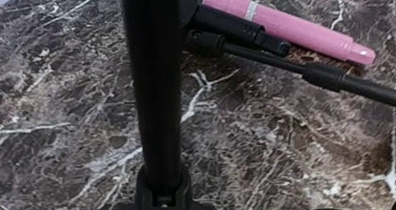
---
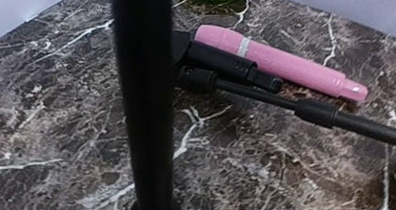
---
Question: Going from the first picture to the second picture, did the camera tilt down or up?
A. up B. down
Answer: A

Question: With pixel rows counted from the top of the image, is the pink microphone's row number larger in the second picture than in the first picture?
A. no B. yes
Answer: B

